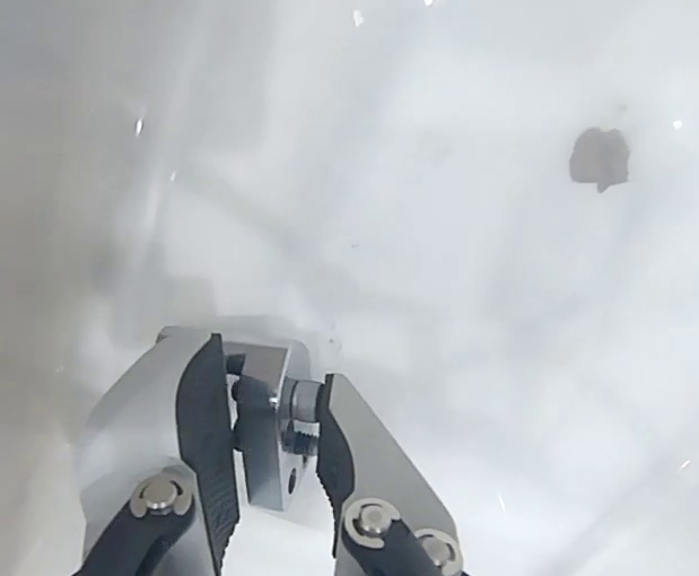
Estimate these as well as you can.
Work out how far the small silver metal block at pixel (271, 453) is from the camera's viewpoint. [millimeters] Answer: Roughly 122 millimeters from the viewpoint.
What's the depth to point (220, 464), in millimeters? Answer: I'd say 109 millimeters.
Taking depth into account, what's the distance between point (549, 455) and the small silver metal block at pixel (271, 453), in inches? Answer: ~3.1 inches
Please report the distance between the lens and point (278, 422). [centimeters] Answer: Depth: 12.1 centimeters.
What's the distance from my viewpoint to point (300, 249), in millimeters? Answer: Somewhere near 122 millimeters.
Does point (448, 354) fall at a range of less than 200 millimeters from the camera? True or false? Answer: true
